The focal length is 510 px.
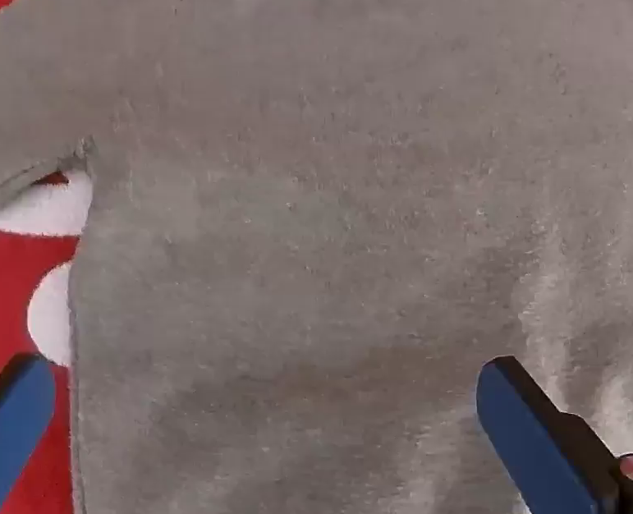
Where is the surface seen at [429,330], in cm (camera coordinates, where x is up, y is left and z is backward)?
(-3.1, -4.7, -20.4)

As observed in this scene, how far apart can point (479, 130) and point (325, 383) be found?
0.137m

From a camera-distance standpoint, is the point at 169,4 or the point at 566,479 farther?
the point at 169,4

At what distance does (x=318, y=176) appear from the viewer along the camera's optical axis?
0.223 metres

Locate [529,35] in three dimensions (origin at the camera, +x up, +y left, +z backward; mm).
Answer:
(119, -122, -246)

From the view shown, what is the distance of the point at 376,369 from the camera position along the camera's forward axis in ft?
0.658

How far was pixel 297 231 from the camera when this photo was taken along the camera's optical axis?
21.5 centimetres

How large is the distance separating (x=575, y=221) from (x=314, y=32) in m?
0.160

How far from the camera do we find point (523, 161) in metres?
0.226

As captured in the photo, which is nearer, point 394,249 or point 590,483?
point 590,483

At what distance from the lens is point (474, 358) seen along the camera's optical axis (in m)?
0.201

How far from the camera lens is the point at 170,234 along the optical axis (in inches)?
8.37

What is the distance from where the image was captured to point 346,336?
0.671ft

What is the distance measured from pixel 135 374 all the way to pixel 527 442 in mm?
161

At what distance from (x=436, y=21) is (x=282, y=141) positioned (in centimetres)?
11.0

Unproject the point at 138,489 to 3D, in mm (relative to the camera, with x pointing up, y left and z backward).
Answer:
(-101, 72, -190)

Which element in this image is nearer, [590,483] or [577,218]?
[590,483]

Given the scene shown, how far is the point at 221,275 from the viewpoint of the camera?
21.1 centimetres

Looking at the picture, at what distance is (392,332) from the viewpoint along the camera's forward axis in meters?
0.205

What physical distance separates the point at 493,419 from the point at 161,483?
0.144 m

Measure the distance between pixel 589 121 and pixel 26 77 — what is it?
30.9 cm
